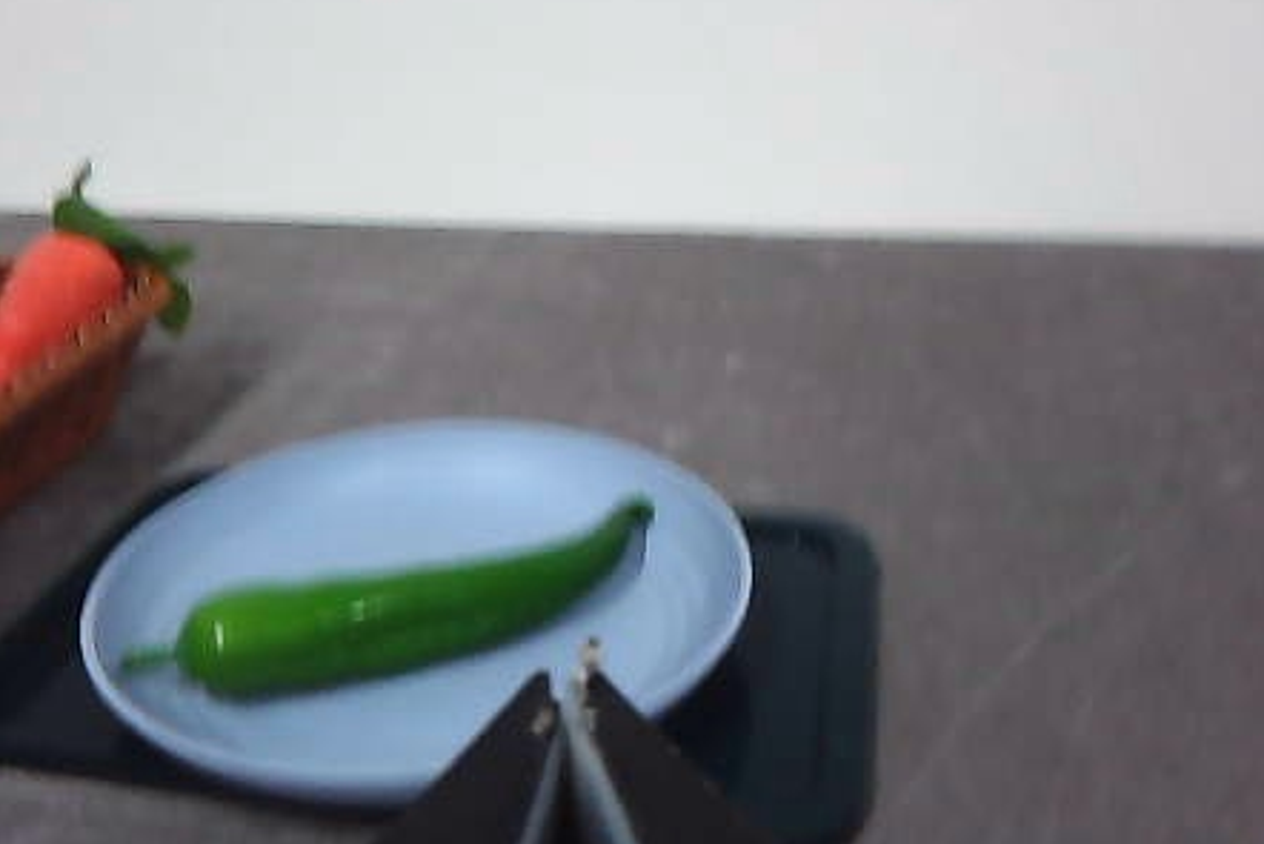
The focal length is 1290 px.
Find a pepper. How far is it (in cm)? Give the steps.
Pixel: (261, 639)
Edge pixels: (174, 663), (617, 561)
Size in the image = sqrt((617 - 174)**2 + (663 - 561)**2) = 455 px
Real size ~ 14.0 cm
Distance = focal length * real size / size in the image = 1290 * 14.0 / 455 = 39.7 cm
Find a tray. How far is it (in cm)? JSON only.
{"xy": [776, 725], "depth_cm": 36.8}
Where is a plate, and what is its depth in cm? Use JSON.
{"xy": [393, 496], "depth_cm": 47.9}
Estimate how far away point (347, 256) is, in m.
0.76
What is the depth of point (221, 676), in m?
0.36
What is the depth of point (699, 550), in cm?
42.0
